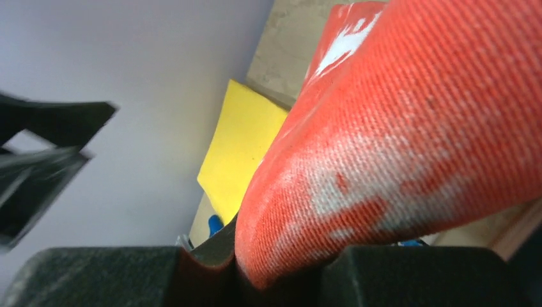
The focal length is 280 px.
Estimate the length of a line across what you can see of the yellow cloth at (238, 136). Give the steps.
Real size ≈ 26.0 cm
Edge pixels: (208, 195), (260, 95)
Size in the image = √((260 - 208)² + (195 - 95)²) = 113 px
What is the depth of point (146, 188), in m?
0.660
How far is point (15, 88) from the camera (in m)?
0.464
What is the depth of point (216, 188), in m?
0.625
